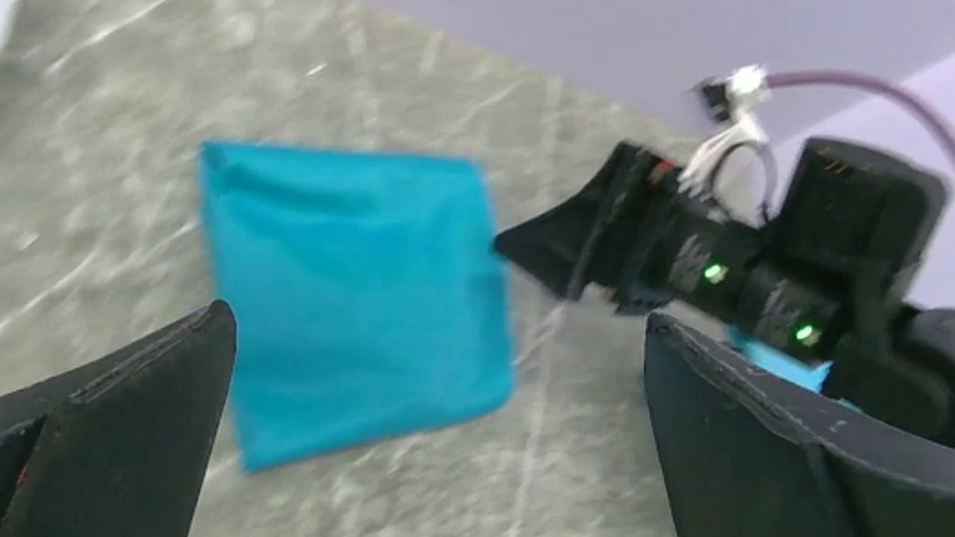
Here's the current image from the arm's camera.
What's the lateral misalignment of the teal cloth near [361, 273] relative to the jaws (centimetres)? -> Roughly 6.9 cm left.
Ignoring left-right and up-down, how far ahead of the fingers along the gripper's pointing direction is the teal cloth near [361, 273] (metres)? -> Approx. 0.215 m.
